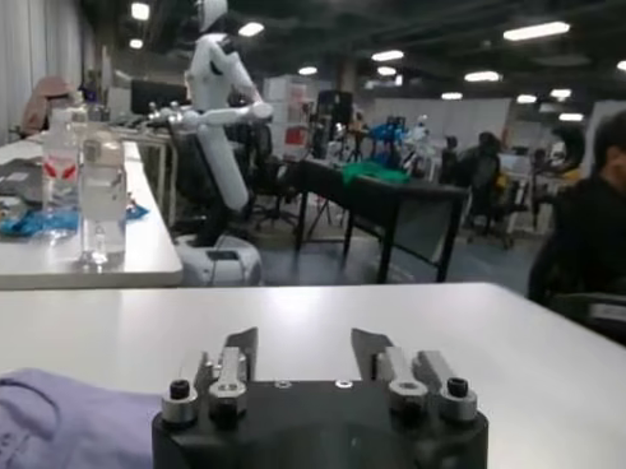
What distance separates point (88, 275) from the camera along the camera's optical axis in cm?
59.8

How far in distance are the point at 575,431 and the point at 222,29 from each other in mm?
2192

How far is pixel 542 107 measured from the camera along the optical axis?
19.403 feet

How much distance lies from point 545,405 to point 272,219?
12.003 ft

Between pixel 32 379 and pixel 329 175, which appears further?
pixel 329 175

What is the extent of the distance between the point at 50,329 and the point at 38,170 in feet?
3.29

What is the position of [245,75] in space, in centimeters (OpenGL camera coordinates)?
(-33.3, 77.3, -202.6)

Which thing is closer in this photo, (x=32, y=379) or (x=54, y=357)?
(x=32, y=379)

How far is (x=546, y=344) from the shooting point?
61.4 cm

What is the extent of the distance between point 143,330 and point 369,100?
605.5cm

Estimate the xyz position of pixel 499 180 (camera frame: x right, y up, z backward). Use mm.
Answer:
(1739, 507, -4056)

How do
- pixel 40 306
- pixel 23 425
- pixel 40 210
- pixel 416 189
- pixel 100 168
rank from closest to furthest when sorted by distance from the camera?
pixel 23 425, pixel 40 306, pixel 100 168, pixel 40 210, pixel 416 189

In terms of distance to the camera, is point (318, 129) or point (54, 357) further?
point (318, 129)

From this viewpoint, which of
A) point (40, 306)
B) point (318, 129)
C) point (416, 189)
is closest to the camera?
point (40, 306)

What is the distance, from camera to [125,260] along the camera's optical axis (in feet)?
2.17

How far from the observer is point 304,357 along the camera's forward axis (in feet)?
1.58

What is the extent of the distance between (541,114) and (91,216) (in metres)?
6.55

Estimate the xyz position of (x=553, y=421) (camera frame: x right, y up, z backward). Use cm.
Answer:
(24.9, -19.3, -44.6)

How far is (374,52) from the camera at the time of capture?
601.8 centimetres

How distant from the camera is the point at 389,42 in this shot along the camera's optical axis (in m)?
5.97

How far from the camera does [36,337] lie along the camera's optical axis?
431mm

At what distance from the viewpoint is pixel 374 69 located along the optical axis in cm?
606.3

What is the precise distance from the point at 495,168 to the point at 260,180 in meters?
2.20
